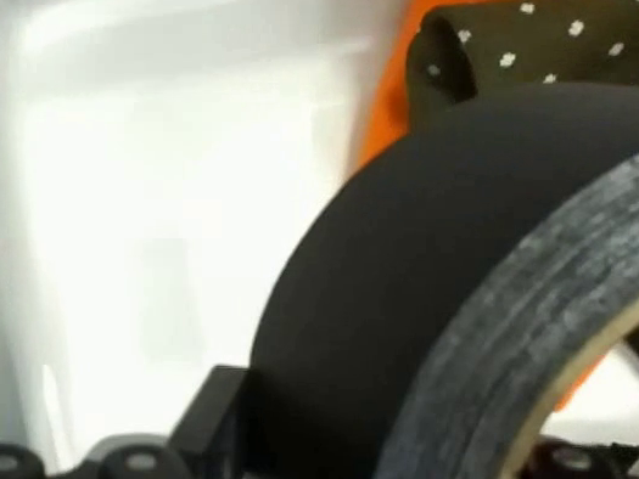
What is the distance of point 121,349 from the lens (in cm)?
27.1

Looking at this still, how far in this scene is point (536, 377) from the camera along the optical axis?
123 millimetres

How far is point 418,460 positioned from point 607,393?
22.6 centimetres

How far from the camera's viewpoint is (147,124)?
0.270m

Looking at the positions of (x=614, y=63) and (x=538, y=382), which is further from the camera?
(x=614, y=63)

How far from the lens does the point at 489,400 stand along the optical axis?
12.2cm

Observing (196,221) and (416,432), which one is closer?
(416,432)

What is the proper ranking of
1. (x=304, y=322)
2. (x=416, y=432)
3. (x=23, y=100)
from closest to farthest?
(x=416, y=432)
(x=304, y=322)
(x=23, y=100)

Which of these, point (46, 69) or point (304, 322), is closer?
point (304, 322)

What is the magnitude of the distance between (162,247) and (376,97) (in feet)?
0.263

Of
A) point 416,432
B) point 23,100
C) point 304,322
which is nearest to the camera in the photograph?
point 416,432

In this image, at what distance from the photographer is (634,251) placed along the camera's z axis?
12.3 cm

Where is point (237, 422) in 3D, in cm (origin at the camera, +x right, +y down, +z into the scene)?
(-1.4, 3.1, 15.1)

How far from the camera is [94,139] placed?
265mm

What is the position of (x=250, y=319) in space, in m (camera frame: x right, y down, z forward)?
(-0.022, 0.025, 0.283)

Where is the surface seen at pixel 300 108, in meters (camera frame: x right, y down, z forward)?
(-0.007, -0.040, 0.283)

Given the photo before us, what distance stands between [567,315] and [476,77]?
0.480ft

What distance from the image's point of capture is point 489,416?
122 mm

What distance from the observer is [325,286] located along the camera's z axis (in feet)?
0.476

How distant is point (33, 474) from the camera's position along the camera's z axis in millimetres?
113

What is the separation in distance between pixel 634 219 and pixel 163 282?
0.176 m

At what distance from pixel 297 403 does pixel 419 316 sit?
2.8 centimetres

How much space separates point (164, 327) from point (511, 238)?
173mm
